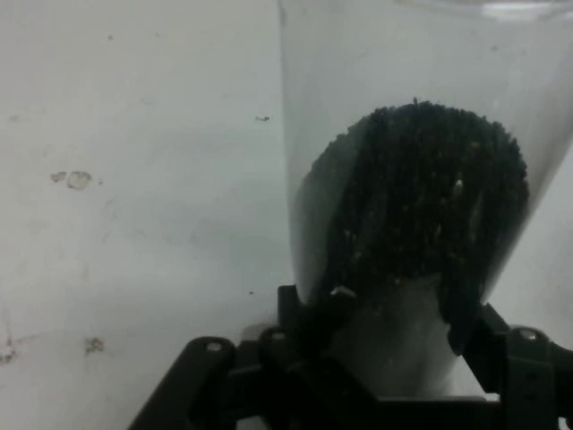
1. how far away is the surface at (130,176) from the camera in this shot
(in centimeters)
28.2 cm
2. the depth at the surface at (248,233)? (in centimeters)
25.8 cm
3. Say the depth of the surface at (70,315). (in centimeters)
23.0 cm
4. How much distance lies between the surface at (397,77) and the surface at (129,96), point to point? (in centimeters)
16.1 cm
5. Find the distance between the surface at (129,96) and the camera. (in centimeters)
32.5 cm
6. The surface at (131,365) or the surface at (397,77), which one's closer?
the surface at (131,365)
